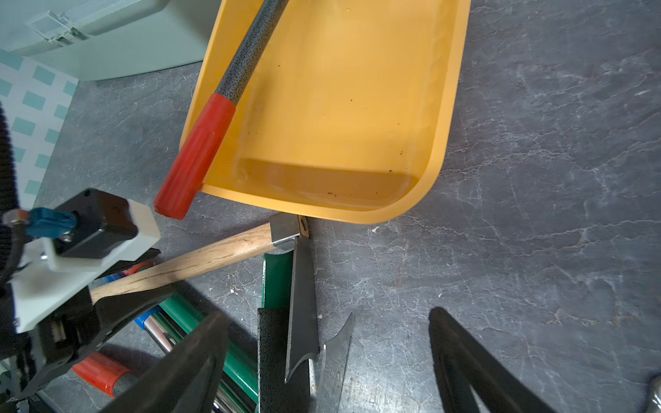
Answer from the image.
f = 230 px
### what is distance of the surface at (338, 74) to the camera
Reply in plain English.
Depth: 27.1 cm.

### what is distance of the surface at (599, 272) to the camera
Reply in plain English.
Depth: 16.2 cm.

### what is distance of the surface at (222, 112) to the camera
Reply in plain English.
Depth: 21.9 cm.

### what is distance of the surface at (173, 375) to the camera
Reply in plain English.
Depth: 6.5 cm.

